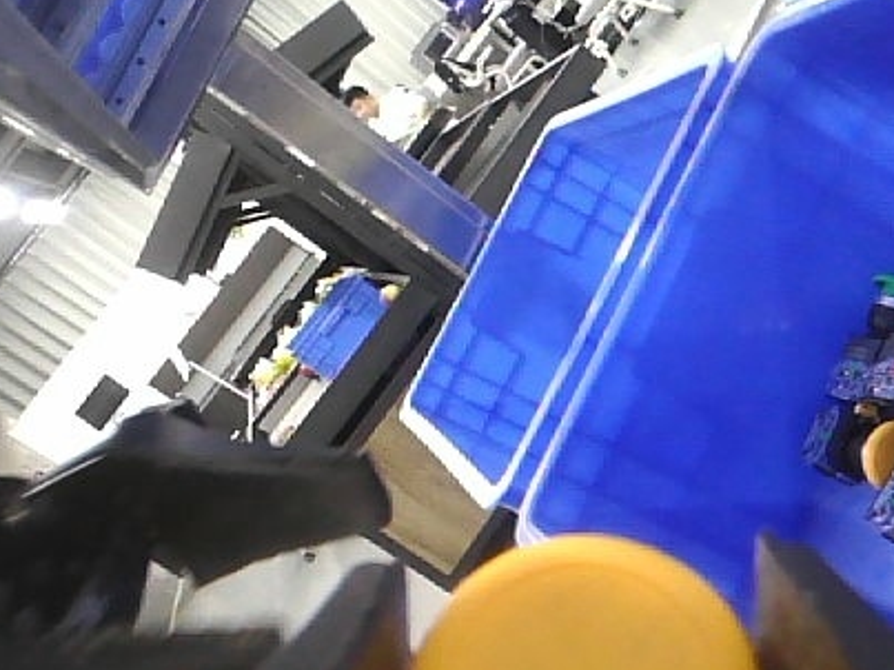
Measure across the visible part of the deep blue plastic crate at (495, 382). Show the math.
Actual size ≈ 31.9 cm
Opposite edges: (452, 472), (645, 83)
Size in pixels = √((645 − 452)² + (472 − 83)²) = 434 px
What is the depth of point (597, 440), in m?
0.602
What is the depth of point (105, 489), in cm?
29.9
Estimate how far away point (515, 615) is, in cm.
11.4
